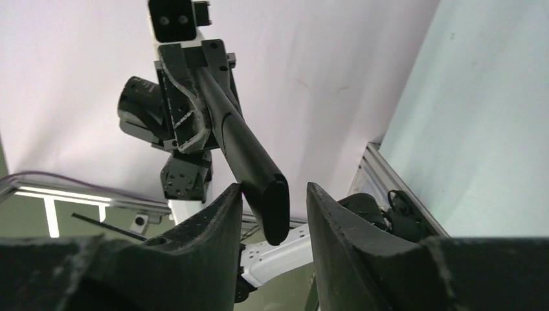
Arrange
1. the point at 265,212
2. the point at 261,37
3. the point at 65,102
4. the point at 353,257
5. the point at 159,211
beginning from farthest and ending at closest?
the point at 159,211, the point at 65,102, the point at 261,37, the point at 265,212, the point at 353,257

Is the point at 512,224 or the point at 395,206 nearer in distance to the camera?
the point at 512,224

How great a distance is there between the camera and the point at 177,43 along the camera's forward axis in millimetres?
258

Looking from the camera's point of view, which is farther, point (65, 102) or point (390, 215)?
point (65, 102)

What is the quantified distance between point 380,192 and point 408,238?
0.662ft

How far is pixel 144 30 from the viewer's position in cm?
60.1

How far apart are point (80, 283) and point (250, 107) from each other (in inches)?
26.70

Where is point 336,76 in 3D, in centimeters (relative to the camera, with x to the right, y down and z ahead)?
(14.4, -19.4, 67.1)

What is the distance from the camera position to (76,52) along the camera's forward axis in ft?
2.014

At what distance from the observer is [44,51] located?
0.610m

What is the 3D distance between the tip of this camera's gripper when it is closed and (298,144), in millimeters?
602

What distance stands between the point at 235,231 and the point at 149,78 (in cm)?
64.2

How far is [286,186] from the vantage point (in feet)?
0.370

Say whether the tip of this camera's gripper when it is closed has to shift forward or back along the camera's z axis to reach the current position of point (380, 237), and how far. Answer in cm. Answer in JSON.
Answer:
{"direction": "back", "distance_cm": 7.3}

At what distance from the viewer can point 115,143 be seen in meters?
0.716

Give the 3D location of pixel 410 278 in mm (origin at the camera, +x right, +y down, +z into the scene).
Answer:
(20, 18, 41)

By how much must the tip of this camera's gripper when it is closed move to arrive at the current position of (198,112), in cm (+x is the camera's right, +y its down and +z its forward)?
(-5.4, -4.8, 4.4)

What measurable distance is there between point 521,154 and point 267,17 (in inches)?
20.27

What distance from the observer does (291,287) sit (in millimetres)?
948

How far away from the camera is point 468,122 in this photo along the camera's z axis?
42.1 cm

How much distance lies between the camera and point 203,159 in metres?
0.366

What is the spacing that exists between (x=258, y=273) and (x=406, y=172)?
346 millimetres

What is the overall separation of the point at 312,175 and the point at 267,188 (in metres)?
0.693

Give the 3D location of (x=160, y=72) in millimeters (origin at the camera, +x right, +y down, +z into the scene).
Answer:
(-112, -81, 268)

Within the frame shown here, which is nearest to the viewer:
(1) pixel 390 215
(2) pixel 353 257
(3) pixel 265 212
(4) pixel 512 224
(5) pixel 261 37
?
(2) pixel 353 257

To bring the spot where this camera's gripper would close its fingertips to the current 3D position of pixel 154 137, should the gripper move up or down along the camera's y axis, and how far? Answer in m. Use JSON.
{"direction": "up", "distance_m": 0.040}

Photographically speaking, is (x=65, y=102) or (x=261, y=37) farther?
(x=65, y=102)
